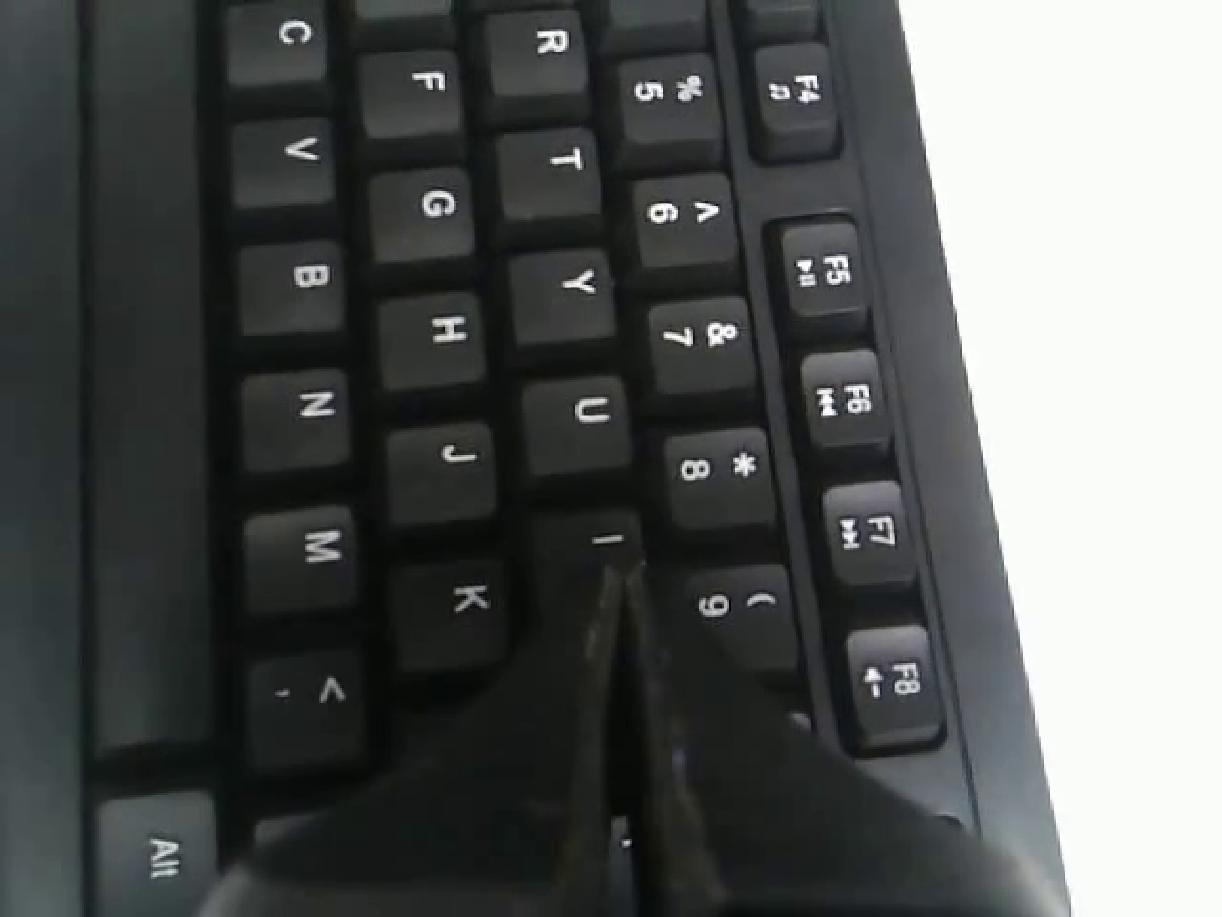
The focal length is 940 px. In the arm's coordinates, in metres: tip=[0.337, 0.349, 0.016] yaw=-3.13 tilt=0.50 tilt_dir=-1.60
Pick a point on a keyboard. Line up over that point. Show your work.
Keyboard: at (440, 327)
Where the gripper would land: (619, 679)
Offset right in the image ≈ -0.026 m
Offset up in the image ≈ 0.048 m
Image right, in the arm's axes = (cos(yaw), sin(yaw)) = (cos(-3.13), sin(-3.13)) = (-1.000, -0.012)
Image up, in the arm's axes = (-sin(yaw), cos(yaw)) = (0.012, -1.000)
Move = offset right × image right + offset up × image up = -0.026 × (-1.000, -0.012) + 0.048 × (0.012, -1.000) = (0.027, -0.048) m
New position = tip + move = (0.337, 0.349) + (0.027, -0.048) = (0.364, 0.301) m
Distance to move = √(0.027² + (-0.048)²) = 0.055 m
Lined up already (within 0.02 m)? 0.055 ≥ 0.02, so no
